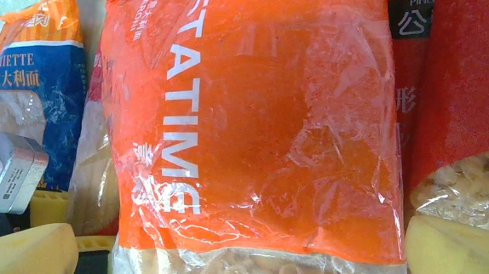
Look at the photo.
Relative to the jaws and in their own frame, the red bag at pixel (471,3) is 3.3 in right, 2.2 in up and 2.1 in forward.
